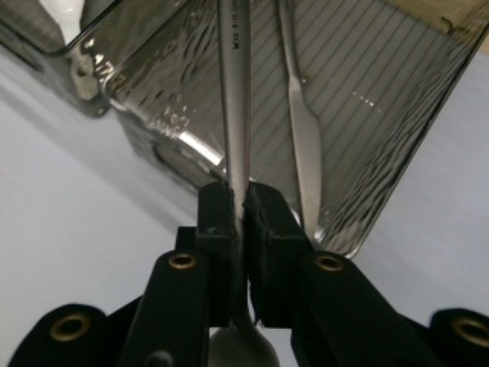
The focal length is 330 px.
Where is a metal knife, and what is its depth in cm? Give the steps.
Location: (303, 130)
Opposite edges: (290, 120), (315, 118)
Size in pixels = sqrt((315 - 290)**2 + (120 - 118)**2) = 25 px
Physical size ~ 1.9 cm
Distance = focal length * physical size / size in pixels = 330 * 1.9 / 25 = 25.1 cm
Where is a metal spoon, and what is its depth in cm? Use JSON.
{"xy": [234, 92], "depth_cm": 8.5}
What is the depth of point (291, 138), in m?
0.250
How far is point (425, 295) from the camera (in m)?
0.216
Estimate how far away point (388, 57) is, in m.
0.272
